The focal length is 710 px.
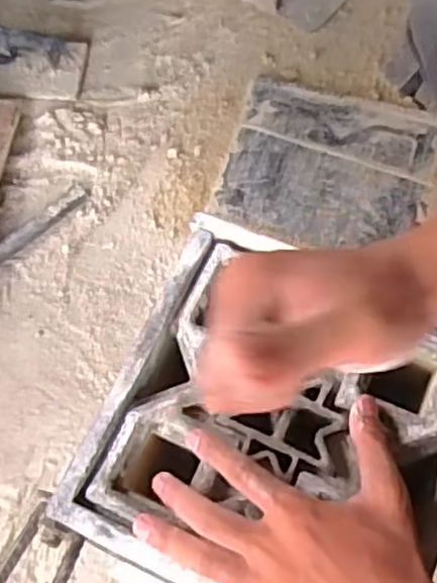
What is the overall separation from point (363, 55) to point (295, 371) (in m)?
0.728

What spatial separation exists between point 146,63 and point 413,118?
336 millimetres

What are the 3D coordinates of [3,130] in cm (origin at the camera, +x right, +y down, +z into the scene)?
(-24.4, -18.4, 81.4)

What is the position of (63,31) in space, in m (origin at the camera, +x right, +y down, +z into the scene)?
(-0.196, -0.329, 0.894)

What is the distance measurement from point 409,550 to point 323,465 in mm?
76

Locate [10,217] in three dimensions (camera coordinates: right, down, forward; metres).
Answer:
(-0.229, -0.082, 0.793)

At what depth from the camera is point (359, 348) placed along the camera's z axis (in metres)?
0.245

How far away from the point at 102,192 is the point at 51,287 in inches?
4.82

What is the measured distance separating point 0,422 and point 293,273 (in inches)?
20.33

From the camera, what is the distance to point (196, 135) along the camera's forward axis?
2.700ft

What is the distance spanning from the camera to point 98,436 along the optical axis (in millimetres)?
464

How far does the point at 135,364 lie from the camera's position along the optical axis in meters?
0.478

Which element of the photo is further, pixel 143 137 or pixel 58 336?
pixel 143 137

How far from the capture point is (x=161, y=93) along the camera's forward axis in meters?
0.848

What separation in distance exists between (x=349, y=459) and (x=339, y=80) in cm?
54.2

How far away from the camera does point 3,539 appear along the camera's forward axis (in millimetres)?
664

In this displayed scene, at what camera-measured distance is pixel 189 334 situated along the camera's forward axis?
18.93 inches

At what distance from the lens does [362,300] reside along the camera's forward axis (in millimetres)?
248

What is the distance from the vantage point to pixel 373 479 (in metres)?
0.418
